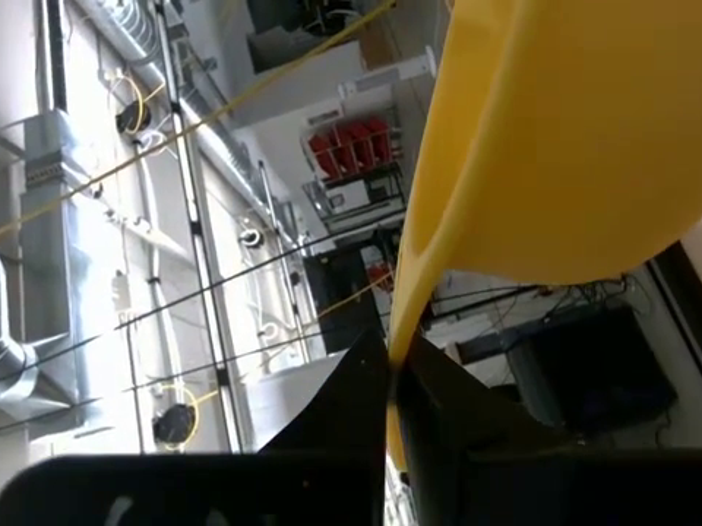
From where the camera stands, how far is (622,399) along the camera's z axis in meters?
2.044

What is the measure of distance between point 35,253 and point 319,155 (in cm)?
384.8

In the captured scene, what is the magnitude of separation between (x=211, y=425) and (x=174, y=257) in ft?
3.948

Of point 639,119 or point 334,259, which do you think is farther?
point 334,259

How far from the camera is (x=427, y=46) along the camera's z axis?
4137mm

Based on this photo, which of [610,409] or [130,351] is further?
[130,351]

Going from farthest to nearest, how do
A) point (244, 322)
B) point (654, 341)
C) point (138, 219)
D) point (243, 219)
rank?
point (243, 219) → point (244, 322) → point (138, 219) → point (654, 341)

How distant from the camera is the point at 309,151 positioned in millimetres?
5582

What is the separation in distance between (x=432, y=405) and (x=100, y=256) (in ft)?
9.938

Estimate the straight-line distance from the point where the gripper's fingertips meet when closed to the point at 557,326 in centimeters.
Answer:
225.5

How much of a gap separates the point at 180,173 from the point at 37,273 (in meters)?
1.461

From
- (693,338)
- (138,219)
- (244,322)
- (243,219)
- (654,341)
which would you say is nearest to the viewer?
(693,338)

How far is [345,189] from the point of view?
19.764 ft

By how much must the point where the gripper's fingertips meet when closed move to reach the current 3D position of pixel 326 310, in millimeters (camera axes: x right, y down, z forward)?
(-148, 253, 2614)

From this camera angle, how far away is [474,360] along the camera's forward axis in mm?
2540

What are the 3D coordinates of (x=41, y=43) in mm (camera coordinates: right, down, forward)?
(-1901, -1354, 2906)

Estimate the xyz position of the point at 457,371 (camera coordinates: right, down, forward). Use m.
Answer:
(0.018, 0.018, 0.078)

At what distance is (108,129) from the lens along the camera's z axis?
3.306 m

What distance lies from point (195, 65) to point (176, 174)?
1214 mm

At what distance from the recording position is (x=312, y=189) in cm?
558.8

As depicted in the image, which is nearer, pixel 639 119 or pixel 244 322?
pixel 639 119

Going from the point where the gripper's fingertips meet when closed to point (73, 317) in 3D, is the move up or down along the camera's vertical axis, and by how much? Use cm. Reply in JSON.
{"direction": "down", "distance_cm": 25.9}

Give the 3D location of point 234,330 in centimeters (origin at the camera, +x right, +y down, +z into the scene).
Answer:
(-90.0, 52.8, 367.3)

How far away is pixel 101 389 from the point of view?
2435mm

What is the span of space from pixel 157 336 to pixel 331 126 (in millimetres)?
3664

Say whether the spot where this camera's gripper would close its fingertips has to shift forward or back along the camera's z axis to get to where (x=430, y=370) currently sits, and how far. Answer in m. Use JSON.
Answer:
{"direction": "back", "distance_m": 0.030}

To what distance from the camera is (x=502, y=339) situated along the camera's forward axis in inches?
91.46
